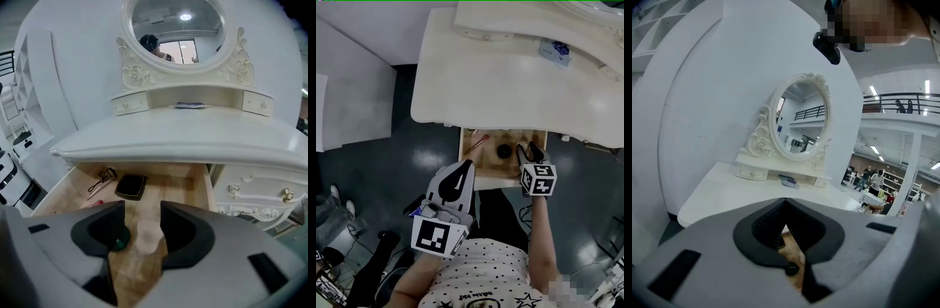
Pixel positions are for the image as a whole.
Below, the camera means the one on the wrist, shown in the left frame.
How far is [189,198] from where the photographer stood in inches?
7.22

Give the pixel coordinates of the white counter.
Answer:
(187,145)

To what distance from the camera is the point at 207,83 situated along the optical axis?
260mm

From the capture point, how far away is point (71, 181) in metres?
0.172

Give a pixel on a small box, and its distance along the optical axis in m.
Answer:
[190, 105], 0.317 m

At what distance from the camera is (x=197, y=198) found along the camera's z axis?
0.158 m

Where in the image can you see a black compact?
(131,186)

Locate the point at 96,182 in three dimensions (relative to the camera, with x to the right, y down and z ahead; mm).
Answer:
(-172, 89, 233)

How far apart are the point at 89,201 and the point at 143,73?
21.81 inches

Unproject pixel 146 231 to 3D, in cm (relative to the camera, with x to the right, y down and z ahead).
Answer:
(-0.9, 14.2, 13.4)

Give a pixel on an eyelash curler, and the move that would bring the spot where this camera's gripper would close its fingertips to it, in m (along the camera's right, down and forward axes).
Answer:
(103, 175), offset (-0.133, 0.013, 0.145)

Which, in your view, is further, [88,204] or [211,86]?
[211,86]

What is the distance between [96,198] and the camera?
0.629 ft

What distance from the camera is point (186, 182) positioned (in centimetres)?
21.7

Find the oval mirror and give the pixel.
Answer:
(178, 24)

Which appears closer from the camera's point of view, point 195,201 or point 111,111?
point 195,201

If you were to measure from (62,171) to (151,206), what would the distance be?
89.0 cm

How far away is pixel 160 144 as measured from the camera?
0.113 m

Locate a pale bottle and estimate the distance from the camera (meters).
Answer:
[148, 236], 0.127 meters

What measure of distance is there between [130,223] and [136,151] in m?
0.145

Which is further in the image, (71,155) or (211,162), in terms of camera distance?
(71,155)

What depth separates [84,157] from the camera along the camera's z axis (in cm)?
13.5

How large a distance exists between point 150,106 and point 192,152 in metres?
0.340
